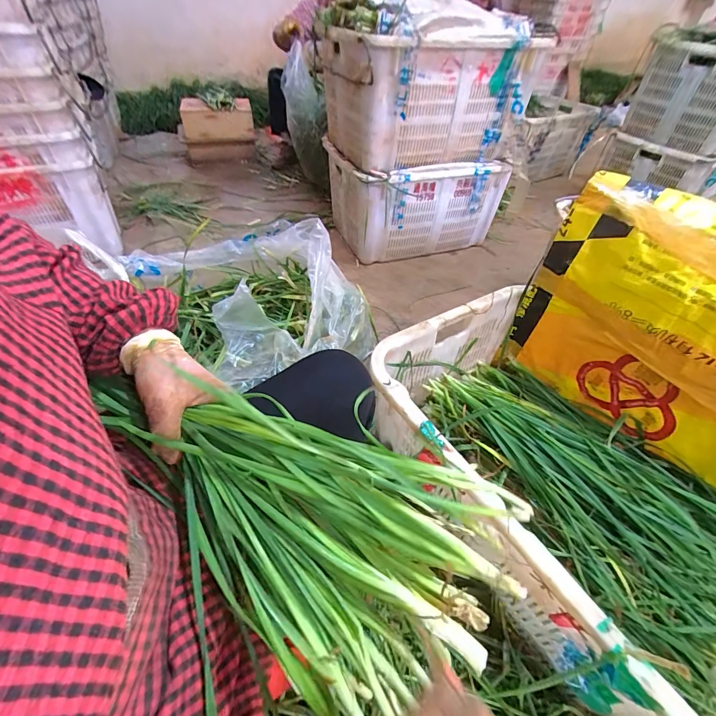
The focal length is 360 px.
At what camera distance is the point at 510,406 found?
76.2 cm

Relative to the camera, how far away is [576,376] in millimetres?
799

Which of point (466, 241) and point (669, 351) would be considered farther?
point (466, 241)

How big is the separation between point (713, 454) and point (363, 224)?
123.3 centimetres

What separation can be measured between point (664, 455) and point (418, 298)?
3.003ft

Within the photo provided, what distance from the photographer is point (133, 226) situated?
168.1 centimetres

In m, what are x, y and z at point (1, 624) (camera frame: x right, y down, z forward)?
(-0.140, 0.104, 0.141)

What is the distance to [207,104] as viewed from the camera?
2193mm

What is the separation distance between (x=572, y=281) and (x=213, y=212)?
5.572ft

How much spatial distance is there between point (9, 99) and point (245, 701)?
5.081 ft

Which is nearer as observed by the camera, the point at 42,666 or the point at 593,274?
the point at 42,666

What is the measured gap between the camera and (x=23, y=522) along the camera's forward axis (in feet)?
0.526

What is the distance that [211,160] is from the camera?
229.1 centimetres

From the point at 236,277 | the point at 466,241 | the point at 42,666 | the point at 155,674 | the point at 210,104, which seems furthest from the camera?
the point at 210,104

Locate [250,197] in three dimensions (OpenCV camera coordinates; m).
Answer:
(-0.609, -0.914, 2.049)

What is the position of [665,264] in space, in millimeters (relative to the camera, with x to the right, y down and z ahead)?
(494, -150, 579)

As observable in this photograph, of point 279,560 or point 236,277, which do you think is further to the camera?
point 236,277

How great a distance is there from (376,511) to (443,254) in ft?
5.084

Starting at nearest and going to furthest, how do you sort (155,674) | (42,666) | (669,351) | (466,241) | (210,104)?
(42,666) < (155,674) < (669,351) < (466,241) < (210,104)

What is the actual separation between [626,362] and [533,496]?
0.322 metres

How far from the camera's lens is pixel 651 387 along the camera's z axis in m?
0.668

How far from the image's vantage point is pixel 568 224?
2.167ft

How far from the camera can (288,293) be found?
764 millimetres
